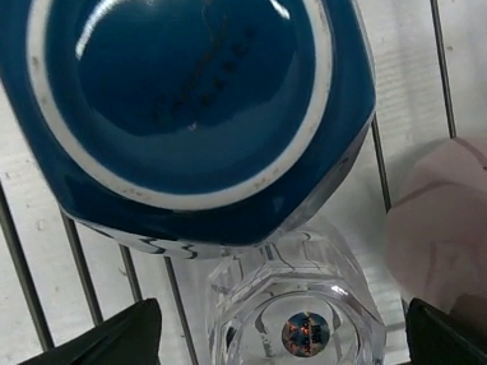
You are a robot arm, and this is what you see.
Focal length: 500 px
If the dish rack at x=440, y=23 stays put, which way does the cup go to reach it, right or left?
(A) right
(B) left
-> A
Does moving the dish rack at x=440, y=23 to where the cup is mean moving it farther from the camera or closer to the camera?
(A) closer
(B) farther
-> A
